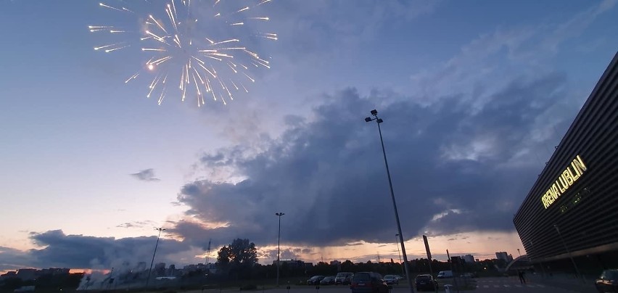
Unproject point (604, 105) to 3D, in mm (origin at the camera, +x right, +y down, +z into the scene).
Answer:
(26135, -3624, 25906)

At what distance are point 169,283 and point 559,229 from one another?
3418 inches

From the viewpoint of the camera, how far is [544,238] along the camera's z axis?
60.2m

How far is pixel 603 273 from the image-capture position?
19578 millimetres

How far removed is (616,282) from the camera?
17016 mm

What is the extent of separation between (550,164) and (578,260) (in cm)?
1798

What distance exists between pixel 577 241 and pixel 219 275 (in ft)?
243

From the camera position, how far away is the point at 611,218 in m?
31.8

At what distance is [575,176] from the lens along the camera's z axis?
35.6 metres

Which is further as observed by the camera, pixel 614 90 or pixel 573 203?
pixel 573 203

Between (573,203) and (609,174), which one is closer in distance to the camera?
(609,174)

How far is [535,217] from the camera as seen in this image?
61.0 meters

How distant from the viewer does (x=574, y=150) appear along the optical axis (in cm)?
3438

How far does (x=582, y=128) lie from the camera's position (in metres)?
31.4

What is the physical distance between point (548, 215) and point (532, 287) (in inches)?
1047

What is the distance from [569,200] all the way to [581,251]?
8.38 meters

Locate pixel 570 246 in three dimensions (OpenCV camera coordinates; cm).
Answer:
(4097, 1574, 4591)

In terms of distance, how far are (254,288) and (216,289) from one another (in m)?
15.0

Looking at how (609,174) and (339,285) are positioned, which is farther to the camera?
(339,285)

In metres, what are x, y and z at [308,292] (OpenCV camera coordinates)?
(-0.04, 16.37, 32.81)

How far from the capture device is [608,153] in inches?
1083

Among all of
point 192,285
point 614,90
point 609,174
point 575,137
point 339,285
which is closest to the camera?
point 614,90

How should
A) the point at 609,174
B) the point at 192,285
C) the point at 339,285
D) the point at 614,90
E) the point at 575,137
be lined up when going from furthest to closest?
the point at 192,285, the point at 339,285, the point at 575,137, the point at 609,174, the point at 614,90
